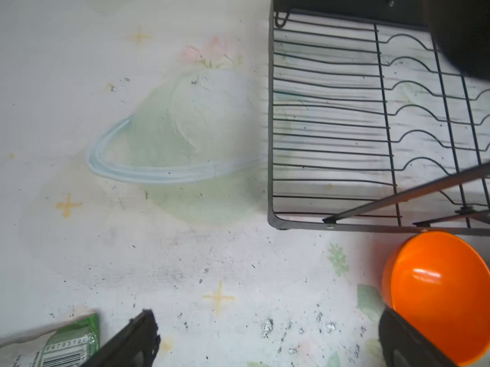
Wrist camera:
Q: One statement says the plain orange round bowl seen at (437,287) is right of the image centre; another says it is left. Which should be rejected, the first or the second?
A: the second
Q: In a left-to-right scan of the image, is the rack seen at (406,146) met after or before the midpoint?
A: after
